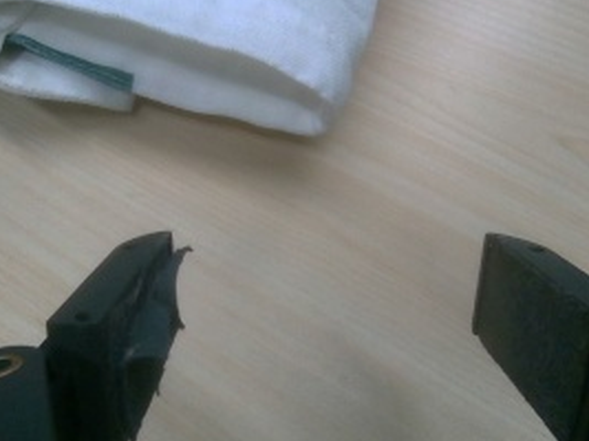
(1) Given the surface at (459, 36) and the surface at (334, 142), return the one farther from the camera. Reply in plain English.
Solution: Out of the surface at (459, 36) and the surface at (334, 142), the one further from the camera is the surface at (459, 36).
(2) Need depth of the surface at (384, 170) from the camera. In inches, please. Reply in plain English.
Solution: The depth of the surface at (384, 170) is 6.8 inches.
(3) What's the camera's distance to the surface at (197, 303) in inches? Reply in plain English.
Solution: The camera is separated from the surface at (197, 303) by 5.5 inches.
